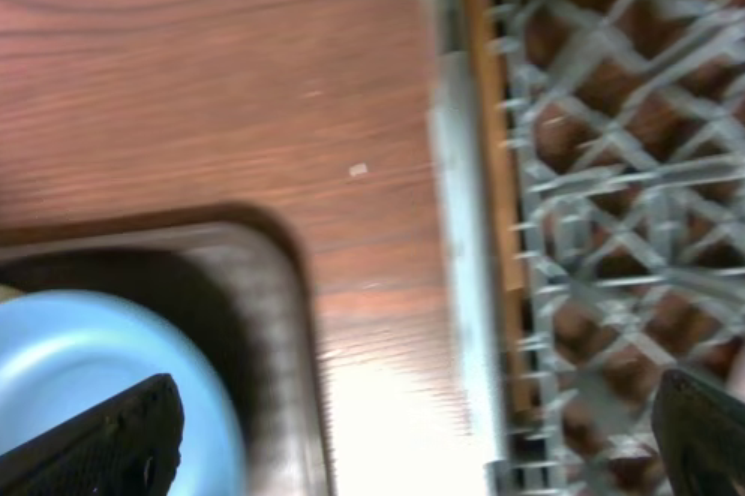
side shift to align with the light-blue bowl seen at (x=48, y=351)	Left: 22 cm
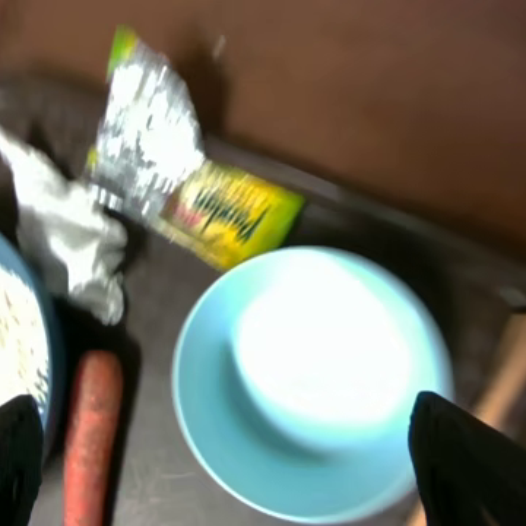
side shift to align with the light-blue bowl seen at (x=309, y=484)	Right: 4 cm
